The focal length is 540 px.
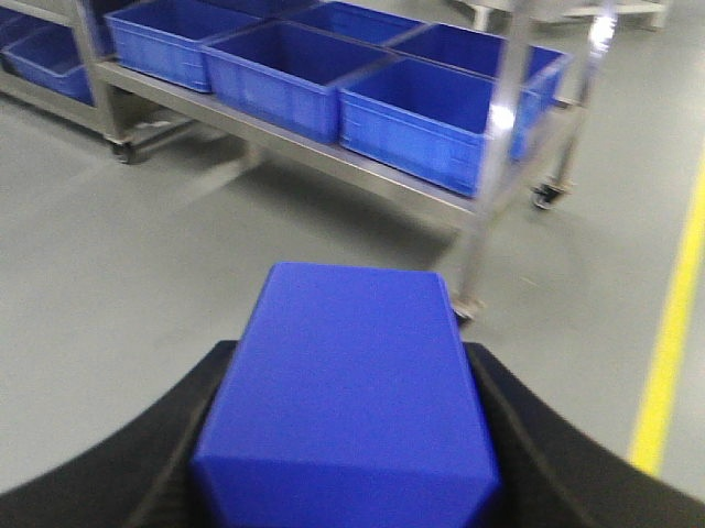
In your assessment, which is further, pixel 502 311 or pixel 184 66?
pixel 184 66

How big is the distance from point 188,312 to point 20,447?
484 mm

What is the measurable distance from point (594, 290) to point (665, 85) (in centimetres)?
184.3

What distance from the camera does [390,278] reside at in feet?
0.464

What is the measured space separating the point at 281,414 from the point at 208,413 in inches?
0.48

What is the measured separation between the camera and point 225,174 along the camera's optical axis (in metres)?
2.044

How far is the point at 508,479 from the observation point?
8.4 cm

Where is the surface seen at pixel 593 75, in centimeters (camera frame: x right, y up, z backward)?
(71.8, 50.6, -162.5)

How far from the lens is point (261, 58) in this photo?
5.788ft

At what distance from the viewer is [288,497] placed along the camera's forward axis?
0.085 meters

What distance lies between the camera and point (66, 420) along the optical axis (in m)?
1.229

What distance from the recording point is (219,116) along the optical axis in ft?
5.234

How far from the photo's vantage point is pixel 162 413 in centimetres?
9.3

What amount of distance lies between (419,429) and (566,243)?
184.5 cm

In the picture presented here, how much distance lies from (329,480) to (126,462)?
3.0cm

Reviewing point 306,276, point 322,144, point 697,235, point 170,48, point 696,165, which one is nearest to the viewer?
point 306,276

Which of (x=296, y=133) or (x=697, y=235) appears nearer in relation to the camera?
(x=296, y=133)

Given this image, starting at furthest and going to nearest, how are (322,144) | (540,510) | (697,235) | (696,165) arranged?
(696,165) > (697,235) > (322,144) > (540,510)

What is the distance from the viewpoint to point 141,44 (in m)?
1.747

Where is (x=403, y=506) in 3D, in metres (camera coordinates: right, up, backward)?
(0.008, -0.040, -0.084)

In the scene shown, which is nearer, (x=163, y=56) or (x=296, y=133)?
(x=296, y=133)

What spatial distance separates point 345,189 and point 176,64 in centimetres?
69.5

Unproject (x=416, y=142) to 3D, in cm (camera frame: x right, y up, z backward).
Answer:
(15.9, 25.0, -131.3)
